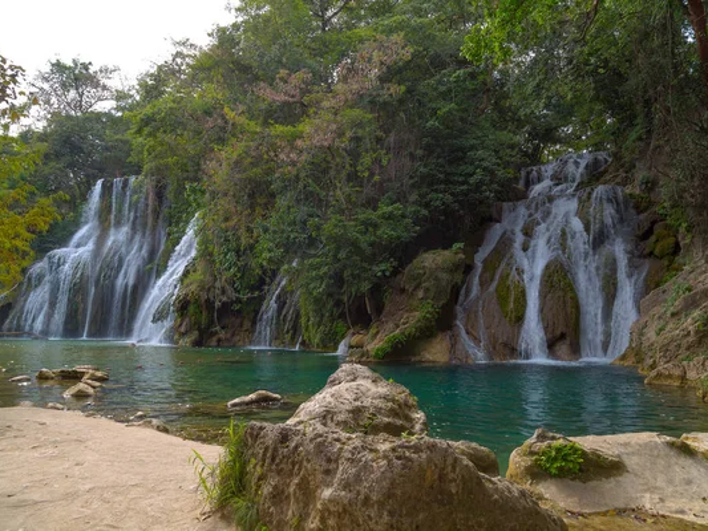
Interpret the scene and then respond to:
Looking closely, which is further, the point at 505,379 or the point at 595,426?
the point at 505,379

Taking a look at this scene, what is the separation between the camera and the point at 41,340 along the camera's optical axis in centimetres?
2935

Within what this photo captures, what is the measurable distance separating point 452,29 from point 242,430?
87.7ft

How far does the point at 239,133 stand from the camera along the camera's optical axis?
23268 mm

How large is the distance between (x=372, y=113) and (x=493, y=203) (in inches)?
230

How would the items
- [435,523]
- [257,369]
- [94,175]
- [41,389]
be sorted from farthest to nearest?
[94,175], [257,369], [41,389], [435,523]

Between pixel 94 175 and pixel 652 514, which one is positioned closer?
pixel 652 514

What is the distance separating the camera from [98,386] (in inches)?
437

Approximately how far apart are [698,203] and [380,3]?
66.3ft

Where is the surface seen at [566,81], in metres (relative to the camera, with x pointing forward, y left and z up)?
(17.80, -6.96, 6.03)

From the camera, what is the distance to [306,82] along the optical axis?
910 inches

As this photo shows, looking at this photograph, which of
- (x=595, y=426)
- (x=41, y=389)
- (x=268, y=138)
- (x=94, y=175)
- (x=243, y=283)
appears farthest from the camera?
(x=94, y=175)

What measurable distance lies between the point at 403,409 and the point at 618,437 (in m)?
1.79

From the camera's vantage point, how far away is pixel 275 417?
25.9 ft

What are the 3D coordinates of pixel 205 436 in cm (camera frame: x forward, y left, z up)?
(682, 184, -212)

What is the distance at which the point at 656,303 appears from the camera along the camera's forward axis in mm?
13575

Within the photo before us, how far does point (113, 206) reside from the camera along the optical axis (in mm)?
36006

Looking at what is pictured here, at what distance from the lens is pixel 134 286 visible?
102ft

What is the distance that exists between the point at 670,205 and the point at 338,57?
15.9m

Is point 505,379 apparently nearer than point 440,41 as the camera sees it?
Yes

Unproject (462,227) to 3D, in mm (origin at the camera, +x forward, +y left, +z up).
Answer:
(21247, -4250, 1477)

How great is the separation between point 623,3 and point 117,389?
1598 centimetres

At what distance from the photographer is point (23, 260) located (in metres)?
7.43
